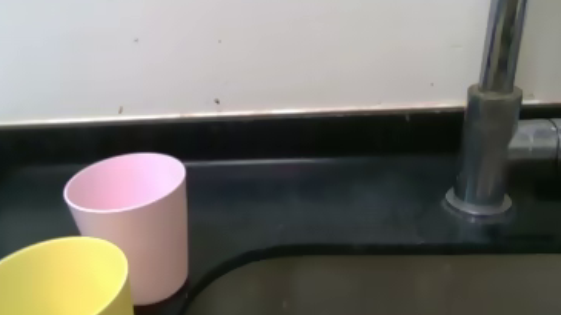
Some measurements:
(1) How far is the spot at <386, 177> from where the picture was taken? Reply in plain English.
Solution: The camera is 464 mm from the spot at <386, 177>.
(2) distance from camera to the spot at <398, 131>? Reply in plain English.
Solution: 494 mm or so.
(3) Could you estimate how far the spot at <14, 117> is from the camera? Reply in plain English.
Solution: 510 mm.
(4) Please report the distance between the lens and the spot at <475, 272>. Reply in plain English.
Solution: 367 mm from the camera.
(5) please estimate depth for the spot at <295, 139>
Reply in plain English.
Solution: The spot at <295, 139> sits about 498 mm away.
(6) Next, the distance between the spot at <386, 177> and the spot at <56, 6>. Reply in plain English.
Solution: I get 344 mm.
(7) how far away is the spot at <547, 79> from the camera in this shot
Reply in plain English.
Solution: The spot at <547, 79> sits about 500 mm away.
(8) Can you tell how far the spot at <56, 6> is from the camera? Reply in plain English.
Solution: About 462 mm.
